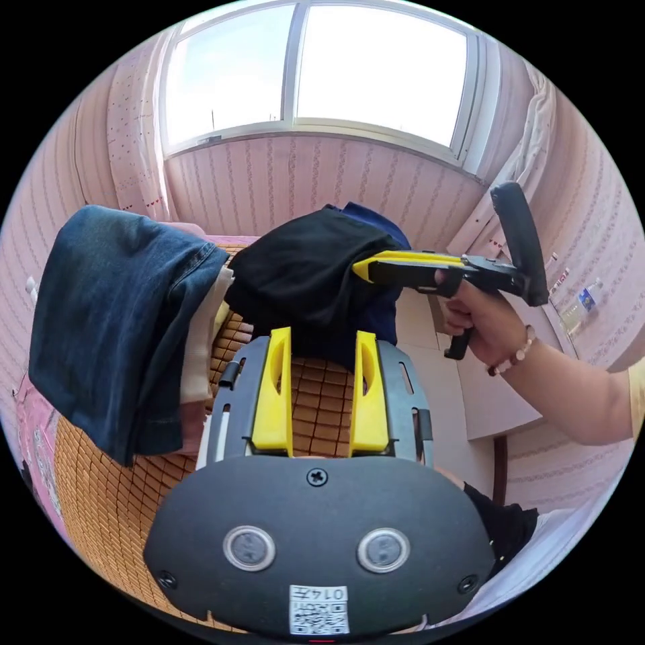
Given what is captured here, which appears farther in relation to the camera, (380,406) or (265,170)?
(265,170)

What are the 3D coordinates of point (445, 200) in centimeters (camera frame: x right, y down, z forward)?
(65.0, -68.8, 75.3)

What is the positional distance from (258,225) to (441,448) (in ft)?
5.241

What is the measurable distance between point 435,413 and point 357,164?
4.104ft

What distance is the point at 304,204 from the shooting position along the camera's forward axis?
0.909 metres

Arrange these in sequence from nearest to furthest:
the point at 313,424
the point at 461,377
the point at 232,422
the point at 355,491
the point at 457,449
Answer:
the point at 355,491 → the point at 232,422 → the point at 313,424 → the point at 457,449 → the point at 461,377

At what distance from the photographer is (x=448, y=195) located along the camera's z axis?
724 mm

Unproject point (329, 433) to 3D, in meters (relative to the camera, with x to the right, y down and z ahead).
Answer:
(0.007, 0.138, 0.227)

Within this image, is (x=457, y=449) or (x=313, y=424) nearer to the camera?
(x=313, y=424)

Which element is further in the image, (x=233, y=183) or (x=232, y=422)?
(x=233, y=183)

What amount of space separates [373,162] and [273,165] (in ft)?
1.585

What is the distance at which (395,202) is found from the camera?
2.728 feet

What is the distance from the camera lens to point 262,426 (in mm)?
64

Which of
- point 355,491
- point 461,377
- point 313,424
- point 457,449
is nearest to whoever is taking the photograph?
point 355,491

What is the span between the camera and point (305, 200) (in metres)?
0.888

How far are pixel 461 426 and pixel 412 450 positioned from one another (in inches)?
41.64

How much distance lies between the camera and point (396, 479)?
4.3 centimetres

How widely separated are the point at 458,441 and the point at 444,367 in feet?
1.333

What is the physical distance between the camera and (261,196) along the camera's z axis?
34.40 inches

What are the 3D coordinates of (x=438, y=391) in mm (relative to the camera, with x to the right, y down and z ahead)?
(586, 321, 839)

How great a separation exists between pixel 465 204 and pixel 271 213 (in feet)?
3.668

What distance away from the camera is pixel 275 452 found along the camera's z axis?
0.060 metres

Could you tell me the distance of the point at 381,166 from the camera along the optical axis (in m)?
0.672
